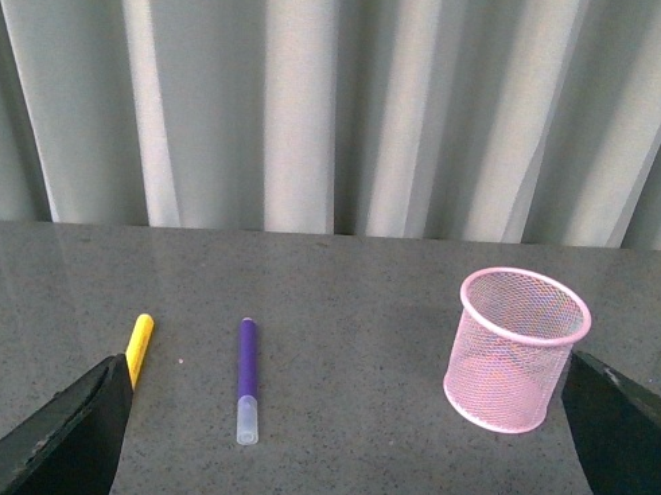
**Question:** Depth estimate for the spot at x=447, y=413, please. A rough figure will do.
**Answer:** around 42 cm

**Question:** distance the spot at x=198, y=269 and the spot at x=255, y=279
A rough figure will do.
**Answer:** around 6 cm

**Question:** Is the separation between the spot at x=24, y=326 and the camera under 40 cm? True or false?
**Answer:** false

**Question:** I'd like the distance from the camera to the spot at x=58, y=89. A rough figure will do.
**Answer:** around 56 cm

